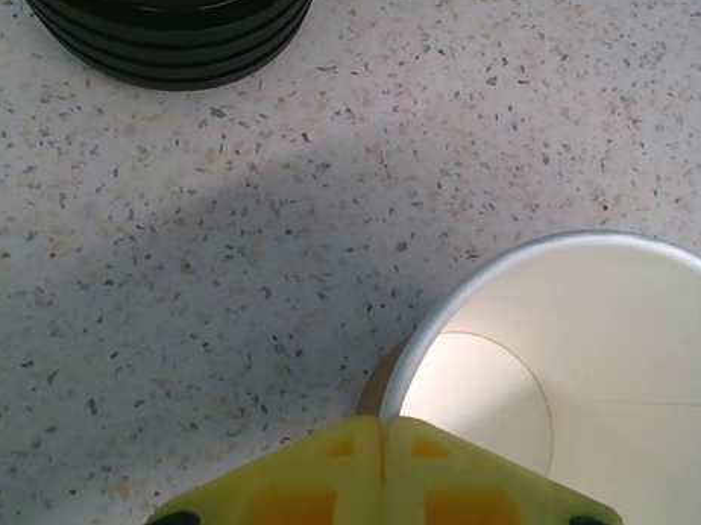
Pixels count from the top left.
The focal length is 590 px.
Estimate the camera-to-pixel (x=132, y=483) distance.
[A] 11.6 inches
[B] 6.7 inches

B

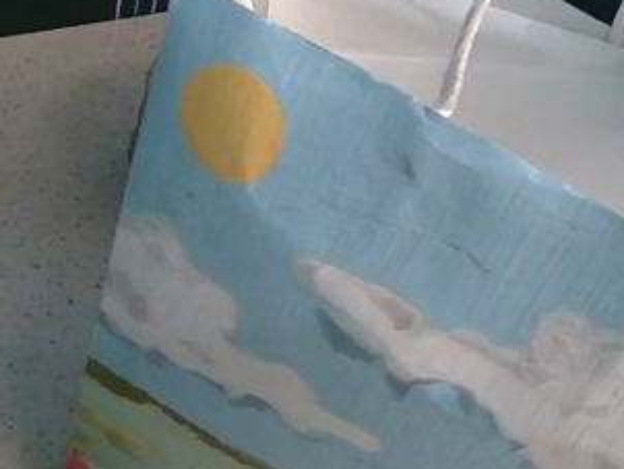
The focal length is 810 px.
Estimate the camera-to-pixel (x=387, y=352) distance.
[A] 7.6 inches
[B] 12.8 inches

A

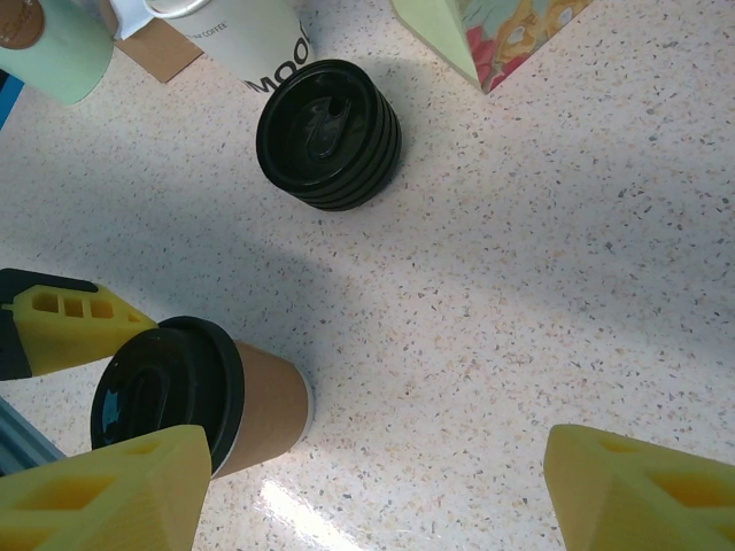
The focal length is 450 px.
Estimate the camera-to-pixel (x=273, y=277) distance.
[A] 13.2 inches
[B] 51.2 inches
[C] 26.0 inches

A

